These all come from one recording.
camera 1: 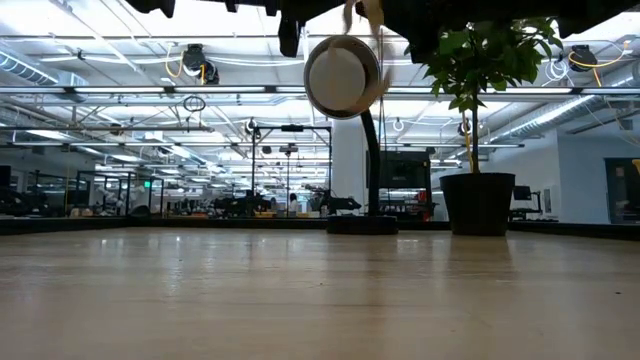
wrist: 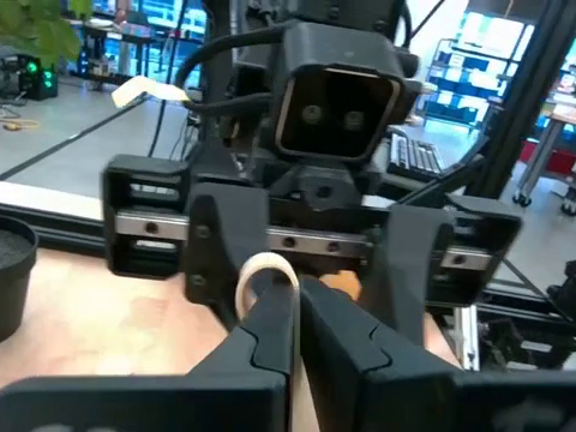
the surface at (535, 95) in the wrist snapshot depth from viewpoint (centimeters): 47.5
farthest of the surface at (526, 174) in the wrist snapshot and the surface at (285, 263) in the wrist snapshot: surface at (526, 174) in the wrist snapshot
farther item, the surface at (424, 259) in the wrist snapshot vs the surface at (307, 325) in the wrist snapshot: surface at (424, 259) in the wrist snapshot
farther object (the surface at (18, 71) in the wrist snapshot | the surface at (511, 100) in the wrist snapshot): surface at (18, 71) in the wrist snapshot
